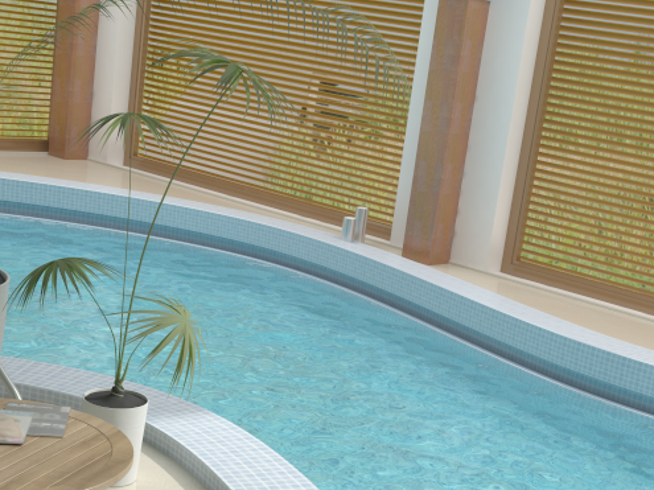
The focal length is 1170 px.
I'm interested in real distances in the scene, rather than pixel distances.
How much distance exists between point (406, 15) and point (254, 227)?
241 centimetres

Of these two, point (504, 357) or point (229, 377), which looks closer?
point (229, 377)

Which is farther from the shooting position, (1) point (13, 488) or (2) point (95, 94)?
(2) point (95, 94)

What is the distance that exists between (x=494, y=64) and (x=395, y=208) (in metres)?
1.58

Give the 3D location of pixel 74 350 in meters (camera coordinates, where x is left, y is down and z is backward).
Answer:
(1.49, 0.63, -7.07)

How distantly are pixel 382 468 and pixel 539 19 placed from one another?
501 centimetres

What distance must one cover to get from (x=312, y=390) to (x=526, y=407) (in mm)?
1328

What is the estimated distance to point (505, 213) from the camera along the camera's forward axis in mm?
9820

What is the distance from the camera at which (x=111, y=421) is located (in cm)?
444

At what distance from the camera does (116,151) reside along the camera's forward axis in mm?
13103

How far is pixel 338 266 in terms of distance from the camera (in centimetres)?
971

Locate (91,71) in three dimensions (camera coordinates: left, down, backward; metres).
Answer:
(2.51, -1.85, -13.05)

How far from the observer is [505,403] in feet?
23.3

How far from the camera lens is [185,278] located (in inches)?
368

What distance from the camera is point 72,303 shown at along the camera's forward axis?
26.7ft

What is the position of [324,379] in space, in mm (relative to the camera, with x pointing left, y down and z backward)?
(16, 821, -7121)

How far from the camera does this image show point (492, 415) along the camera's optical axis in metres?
6.83

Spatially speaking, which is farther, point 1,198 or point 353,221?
point 1,198

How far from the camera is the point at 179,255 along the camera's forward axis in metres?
10.1

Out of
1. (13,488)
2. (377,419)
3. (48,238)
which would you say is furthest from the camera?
(48,238)

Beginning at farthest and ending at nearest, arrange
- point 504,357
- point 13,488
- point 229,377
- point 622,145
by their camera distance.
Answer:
point 622,145, point 504,357, point 229,377, point 13,488

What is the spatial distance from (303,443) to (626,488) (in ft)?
5.55

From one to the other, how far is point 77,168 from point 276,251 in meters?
3.16
